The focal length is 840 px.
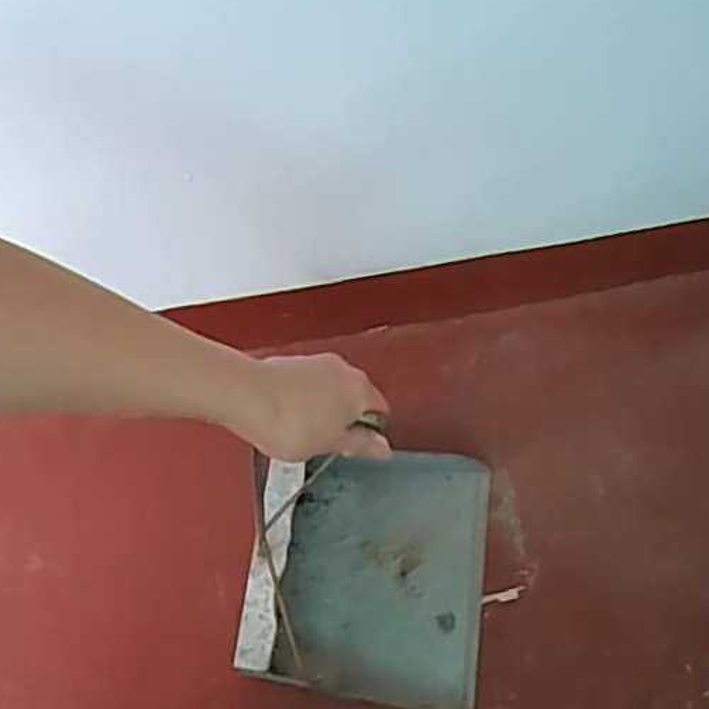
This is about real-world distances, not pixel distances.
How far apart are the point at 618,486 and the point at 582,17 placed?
0.56m

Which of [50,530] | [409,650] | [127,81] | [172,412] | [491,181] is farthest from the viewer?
[50,530]

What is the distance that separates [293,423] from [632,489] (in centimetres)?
68.0

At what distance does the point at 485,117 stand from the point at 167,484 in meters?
0.60

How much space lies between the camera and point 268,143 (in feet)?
2.54

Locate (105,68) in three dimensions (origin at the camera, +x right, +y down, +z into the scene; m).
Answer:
(-0.198, -0.229, 0.681)

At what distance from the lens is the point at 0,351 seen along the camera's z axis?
1.214 ft

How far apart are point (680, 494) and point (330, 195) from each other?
55.9 centimetres

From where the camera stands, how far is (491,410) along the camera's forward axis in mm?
1126

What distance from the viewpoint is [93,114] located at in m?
0.72

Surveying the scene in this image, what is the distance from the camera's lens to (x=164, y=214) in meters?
0.84

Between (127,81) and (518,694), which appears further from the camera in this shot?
(518,694)

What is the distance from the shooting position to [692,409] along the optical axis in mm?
1058

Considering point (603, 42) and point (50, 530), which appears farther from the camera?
point (50, 530)

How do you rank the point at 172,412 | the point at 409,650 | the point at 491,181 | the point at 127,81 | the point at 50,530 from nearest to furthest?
the point at 172,412 → the point at 127,81 → the point at 491,181 → the point at 409,650 → the point at 50,530

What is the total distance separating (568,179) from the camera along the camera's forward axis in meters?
0.89

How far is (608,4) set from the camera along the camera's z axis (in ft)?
2.36

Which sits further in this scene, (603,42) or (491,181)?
(491,181)

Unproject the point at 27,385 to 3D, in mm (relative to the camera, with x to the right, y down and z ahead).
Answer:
(-146, 14, 384)

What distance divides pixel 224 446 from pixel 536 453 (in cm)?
40.6

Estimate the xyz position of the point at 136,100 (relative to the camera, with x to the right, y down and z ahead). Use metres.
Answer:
(-0.182, -0.212, 0.711)

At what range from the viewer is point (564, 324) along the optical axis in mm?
1142

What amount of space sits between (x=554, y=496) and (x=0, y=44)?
766mm
